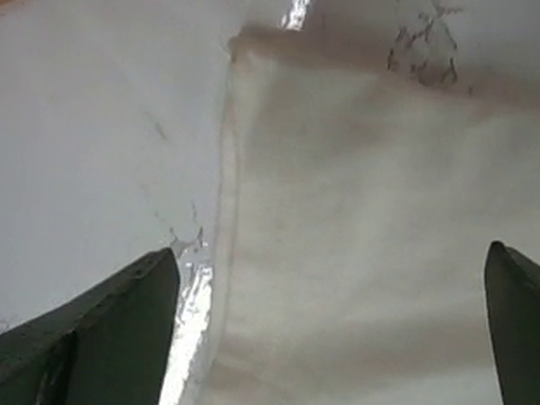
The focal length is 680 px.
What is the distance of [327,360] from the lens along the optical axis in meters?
0.212

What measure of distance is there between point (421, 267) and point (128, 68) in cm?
9.5

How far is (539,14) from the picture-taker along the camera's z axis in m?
0.144

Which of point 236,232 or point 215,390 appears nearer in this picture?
point 236,232

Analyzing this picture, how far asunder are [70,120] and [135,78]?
26 millimetres

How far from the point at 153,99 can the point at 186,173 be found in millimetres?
23

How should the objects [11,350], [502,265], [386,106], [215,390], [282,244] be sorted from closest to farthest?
[11,350]
[502,265]
[386,106]
[282,244]
[215,390]

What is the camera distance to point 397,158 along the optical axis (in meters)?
0.171

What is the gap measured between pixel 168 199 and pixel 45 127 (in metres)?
0.040

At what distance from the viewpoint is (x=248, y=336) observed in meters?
0.216

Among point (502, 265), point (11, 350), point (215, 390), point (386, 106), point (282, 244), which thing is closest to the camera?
point (11, 350)

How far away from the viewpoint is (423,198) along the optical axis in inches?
6.89

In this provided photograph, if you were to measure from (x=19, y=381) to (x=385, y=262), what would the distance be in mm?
122

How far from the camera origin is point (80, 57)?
184 millimetres

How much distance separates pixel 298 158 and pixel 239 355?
7.6 centimetres

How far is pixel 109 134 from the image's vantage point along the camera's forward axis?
193 millimetres

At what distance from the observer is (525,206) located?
16.8 centimetres

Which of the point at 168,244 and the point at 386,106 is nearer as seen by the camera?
the point at 386,106

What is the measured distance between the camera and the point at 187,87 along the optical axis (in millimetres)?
179

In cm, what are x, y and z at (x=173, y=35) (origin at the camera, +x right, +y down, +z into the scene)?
(-2.4, -4.2, 17.3)

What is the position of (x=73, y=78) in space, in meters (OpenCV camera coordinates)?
(-0.053, -0.033, 0.187)

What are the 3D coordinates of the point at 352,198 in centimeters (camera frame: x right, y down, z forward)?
(2.2, -0.1, 18.1)

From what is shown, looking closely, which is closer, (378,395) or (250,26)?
(250,26)
